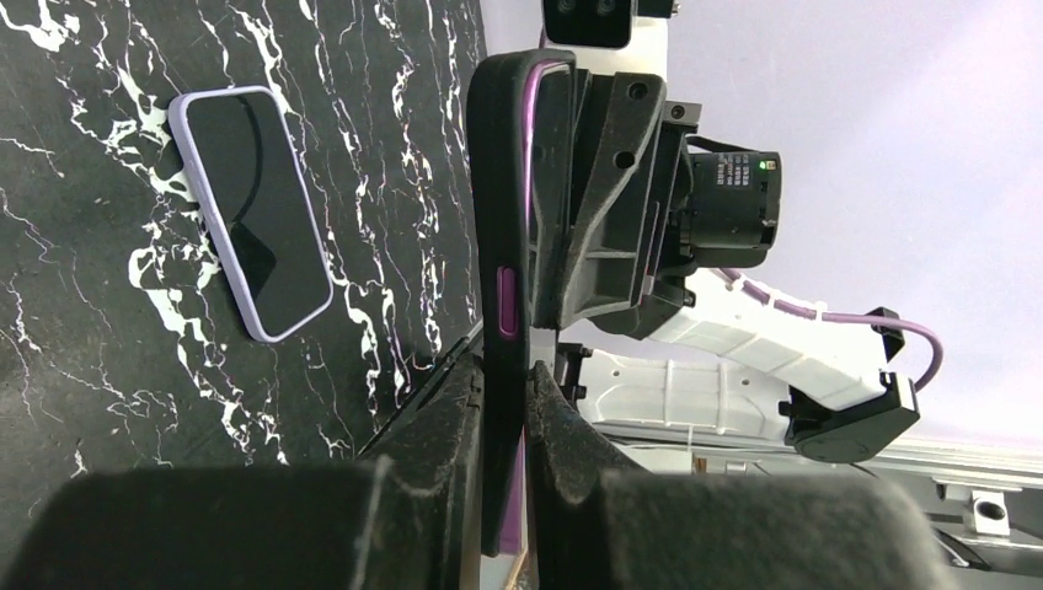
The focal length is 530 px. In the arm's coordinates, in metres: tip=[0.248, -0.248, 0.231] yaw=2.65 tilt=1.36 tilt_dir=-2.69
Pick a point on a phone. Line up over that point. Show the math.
Phone: at (252, 208)
Spot straight below the gripper: (25, 346)
Offset right in the image ≈ 0.108 m
Offset up in the image ≈ 0.080 m
Image right, in the arm's axes = (cos(yaw), sin(yaw)) = (cos(2.65), sin(2.65)) = (-0.882, 0.472)
Image up, in the arm's axes = (-sin(yaw), cos(yaw)) = (-0.472, -0.882)
Move = offset right × image right + offset up × image up = 0.108 × (-0.882, 0.472) + 0.080 × (-0.472, -0.882) = (-0.133, -0.020) m
New position = tip + move = (0.248, -0.248) + (-0.133, -0.020) = (0.115, -0.268) m
Distance to move = √((-0.133)² + (-0.020)²) = 0.134 m
Already lined up (within 0.02 m)? 0.134 ≥ 0.02, so no
